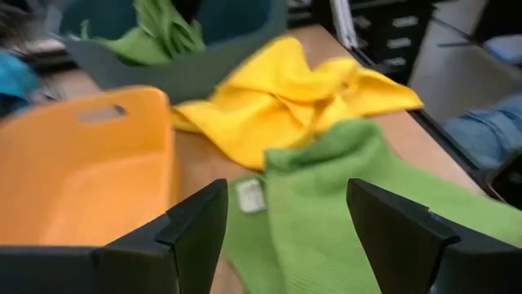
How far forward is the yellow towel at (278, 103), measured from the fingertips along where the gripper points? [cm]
20.2 cm
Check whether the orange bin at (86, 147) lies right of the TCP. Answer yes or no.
No
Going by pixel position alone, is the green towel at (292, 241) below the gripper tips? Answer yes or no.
Yes
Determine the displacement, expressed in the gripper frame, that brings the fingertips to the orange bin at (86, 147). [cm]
19.4 cm left, 3.5 cm down and 15.9 cm forward
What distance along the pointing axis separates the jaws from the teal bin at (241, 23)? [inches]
15.6 in
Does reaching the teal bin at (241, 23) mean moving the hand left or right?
Left
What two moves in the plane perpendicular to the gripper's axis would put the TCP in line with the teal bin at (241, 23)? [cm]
4.8 cm left and 10.4 cm up
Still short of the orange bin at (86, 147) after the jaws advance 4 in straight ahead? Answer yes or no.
Yes
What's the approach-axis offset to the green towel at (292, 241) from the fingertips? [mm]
33 mm
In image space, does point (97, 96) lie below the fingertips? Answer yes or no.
No
